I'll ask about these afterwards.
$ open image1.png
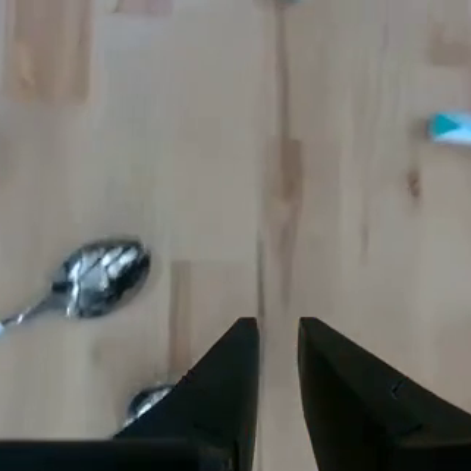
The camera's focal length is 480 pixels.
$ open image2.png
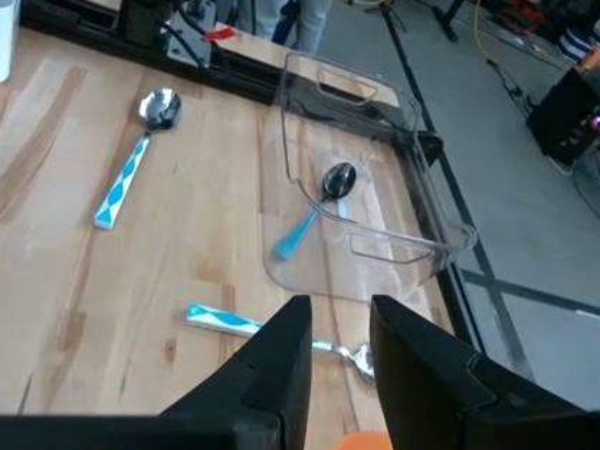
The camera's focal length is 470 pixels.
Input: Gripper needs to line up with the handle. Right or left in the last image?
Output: left
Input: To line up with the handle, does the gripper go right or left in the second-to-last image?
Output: right
